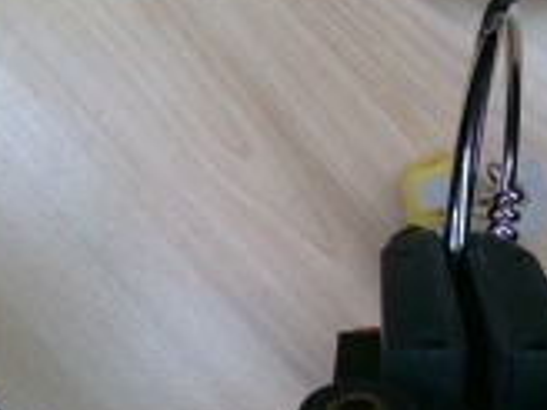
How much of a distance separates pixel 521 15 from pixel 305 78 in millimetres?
82

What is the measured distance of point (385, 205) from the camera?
0.268 metres

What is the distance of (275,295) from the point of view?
27.3cm

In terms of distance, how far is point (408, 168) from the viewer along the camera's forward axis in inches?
10.41

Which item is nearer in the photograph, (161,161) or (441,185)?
(441,185)

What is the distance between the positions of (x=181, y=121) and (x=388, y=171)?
0.254 feet

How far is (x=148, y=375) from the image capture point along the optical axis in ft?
0.920

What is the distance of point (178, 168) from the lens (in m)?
0.277

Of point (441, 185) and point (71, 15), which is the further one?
point (71, 15)

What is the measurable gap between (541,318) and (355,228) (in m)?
0.188

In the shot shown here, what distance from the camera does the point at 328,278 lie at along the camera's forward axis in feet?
0.888

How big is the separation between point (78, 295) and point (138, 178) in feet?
0.162

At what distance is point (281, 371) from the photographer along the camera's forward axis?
0.899 feet

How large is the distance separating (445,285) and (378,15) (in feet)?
0.628

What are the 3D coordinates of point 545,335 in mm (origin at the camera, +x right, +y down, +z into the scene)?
(31, 15, 78)

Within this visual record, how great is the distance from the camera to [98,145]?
28.0 centimetres

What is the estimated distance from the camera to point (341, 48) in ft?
0.881

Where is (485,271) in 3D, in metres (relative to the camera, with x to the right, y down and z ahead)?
(0.030, 0.009, 0.099)

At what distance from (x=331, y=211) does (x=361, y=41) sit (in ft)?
0.205

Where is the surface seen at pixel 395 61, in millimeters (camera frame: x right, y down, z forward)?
(45, -52, 266)

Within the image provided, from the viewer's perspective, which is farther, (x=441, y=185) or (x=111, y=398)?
(x=111, y=398)
